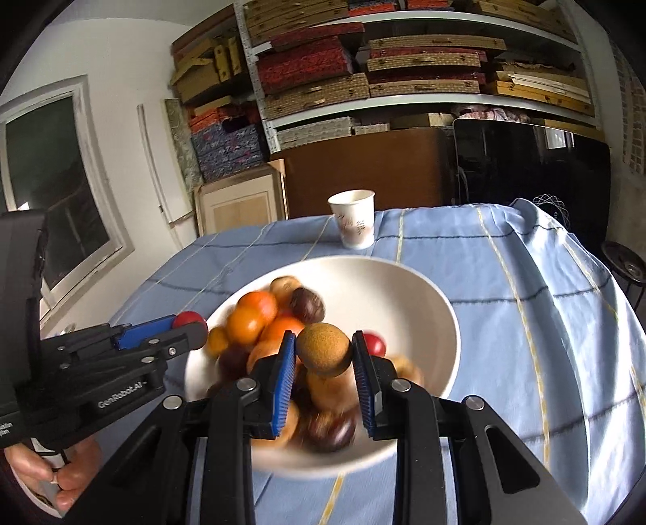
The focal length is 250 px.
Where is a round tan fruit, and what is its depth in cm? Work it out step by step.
Position in the image: (324, 349)
Opposite edges: (297, 350), (349, 350)
Size in the image = 349 − 297 = 52 px
Real size ≈ 2.4 cm
Distance from the camera = focal length × real size ÷ size in the image = 250 × 2.4 ÷ 52 = 11.5 cm
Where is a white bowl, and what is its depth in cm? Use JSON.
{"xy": [428, 307], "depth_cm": 22.5}
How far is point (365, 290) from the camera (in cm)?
29.1
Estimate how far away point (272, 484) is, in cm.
13.2
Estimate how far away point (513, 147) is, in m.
0.737
